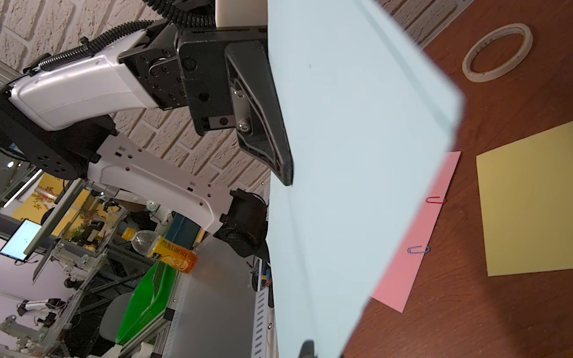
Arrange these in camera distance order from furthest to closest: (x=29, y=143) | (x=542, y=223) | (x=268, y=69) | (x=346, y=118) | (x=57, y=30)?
1. (x=57, y=30)
2. (x=29, y=143)
3. (x=542, y=223)
4. (x=268, y=69)
5. (x=346, y=118)

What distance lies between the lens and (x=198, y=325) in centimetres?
73.1

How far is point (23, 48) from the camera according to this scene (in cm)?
70.5

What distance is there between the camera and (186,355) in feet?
2.298

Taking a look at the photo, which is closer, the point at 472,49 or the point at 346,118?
the point at 346,118

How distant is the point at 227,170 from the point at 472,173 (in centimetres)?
65.1

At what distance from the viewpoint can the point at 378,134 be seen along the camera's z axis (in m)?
0.050

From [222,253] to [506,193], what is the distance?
0.691 metres

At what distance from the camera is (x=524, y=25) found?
1.262 ft

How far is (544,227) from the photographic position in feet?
0.832

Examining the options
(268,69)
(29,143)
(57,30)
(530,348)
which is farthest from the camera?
(57,30)

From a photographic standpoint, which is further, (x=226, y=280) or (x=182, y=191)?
(x=226, y=280)

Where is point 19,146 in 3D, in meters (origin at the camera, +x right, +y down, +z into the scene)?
(-0.315, -0.035, 0.402)

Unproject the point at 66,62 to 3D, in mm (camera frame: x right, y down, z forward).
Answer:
(-226, -112, 346)

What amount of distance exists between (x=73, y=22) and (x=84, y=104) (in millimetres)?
438

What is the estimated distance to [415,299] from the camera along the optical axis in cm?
32.2

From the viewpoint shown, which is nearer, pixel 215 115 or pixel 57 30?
pixel 215 115

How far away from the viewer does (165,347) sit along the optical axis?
2.678ft

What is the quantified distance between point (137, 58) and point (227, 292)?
0.528 metres

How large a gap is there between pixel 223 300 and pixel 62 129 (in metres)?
0.446

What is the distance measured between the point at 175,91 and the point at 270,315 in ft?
1.254

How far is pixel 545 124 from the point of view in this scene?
0.300m

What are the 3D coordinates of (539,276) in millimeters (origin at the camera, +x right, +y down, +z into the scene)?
(226, 81, 238)
